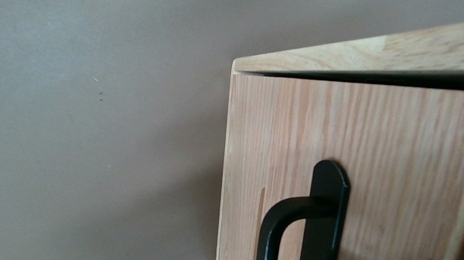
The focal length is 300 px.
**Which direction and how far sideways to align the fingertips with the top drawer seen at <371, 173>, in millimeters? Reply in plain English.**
I need to move sideways to line up with the top drawer seen at <371, 173>, and the move is 75 millimeters to the right.

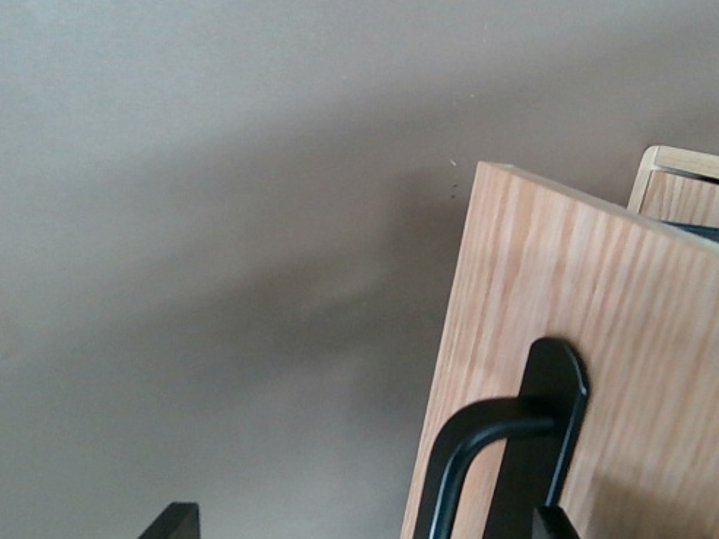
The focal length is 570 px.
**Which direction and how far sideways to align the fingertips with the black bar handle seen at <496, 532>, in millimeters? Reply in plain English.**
I need to move sideways to line up with the black bar handle seen at <496, 532>, and the move is 43 millimeters to the right.

